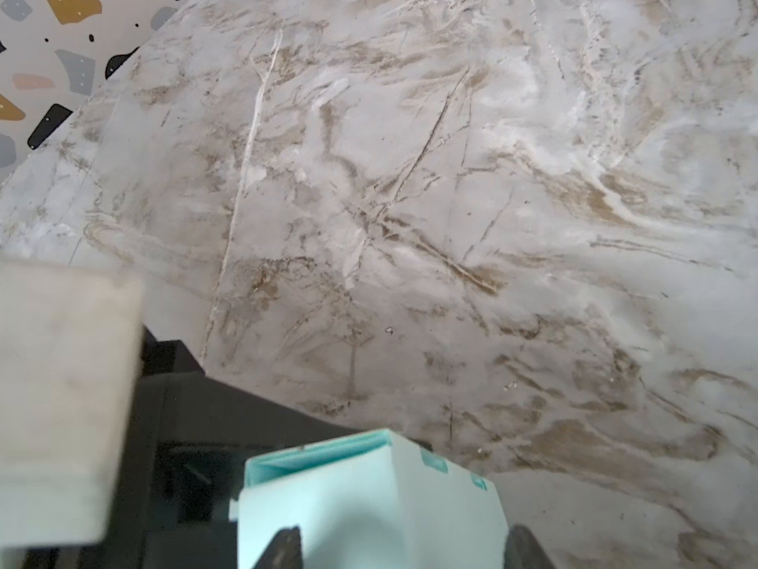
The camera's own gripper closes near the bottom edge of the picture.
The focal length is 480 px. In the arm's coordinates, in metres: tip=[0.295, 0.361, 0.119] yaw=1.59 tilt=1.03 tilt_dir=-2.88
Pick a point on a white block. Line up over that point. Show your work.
White block: pixel (28, 411)
Spot straight below the gripper: (502, 559)
Error right in the image ≈ -0.025 m
Error up in the image ≈ 0.014 m
Image right, in the arm's axes = (cos(yaw), sin(yaw)) = (cos(1.59), sin(1.59)) = (-0.019, 1.000)
Image up, in the arm's axes = (-sin(yaw), cos(yaw)) = (-1.000, -0.019)
Move = error right * image right + error up * image up = -0.025 * (-0.019, 1.000) + 0.014 * (-1.000, -0.019) = (-0.014, -0.025) m
Target = tip + move = (0.295, 0.361) + (-0.014, -0.025) = (0.281, 0.336) m
Length of the move = sqrt((-0.014)^2 + (-0.025)^2) = 0.029 m
Already lined up (within 0.02 m)? 0.029 >= 0.02, so no
